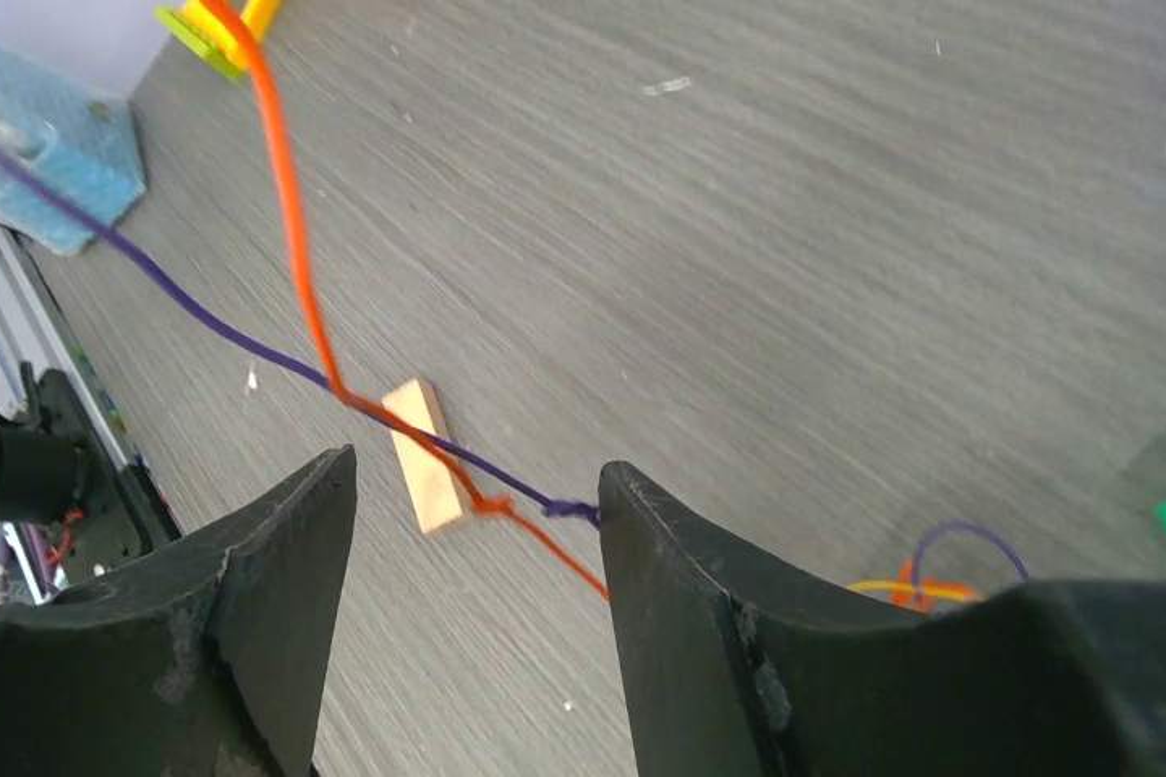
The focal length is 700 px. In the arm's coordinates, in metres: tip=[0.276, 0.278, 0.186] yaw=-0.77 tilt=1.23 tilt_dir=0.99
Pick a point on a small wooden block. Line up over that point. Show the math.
Small wooden block: pixel (439, 494)
Spot straight below the gripper: (675, 539)
Error right in the image ≈ -0.108 m
Error up in the image ≈ 0.025 m
Image right, in the arm's axes = (cos(yaw), sin(yaw)) = (cos(-0.77), sin(-0.77)) = (0.718, -0.696)
Image up, in the arm's axes = (-sin(yaw), cos(yaw)) = (0.696, 0.718)
Move = error right · image right + error up · image up = -0.108 · (0.718, -0.696) + 0.025 · (0.696, 0.718) = (-0.060, 0.093) m
New position = tip + move = (0.276, 0.278) + (-0.060, 0.093) = (0.216, 0.371) m
Distance to move = √((-0.060)² + 0.093²) = 0.111 m
Lined up already (within 0.02 m)? 0.111 ≥ 0.02, so no
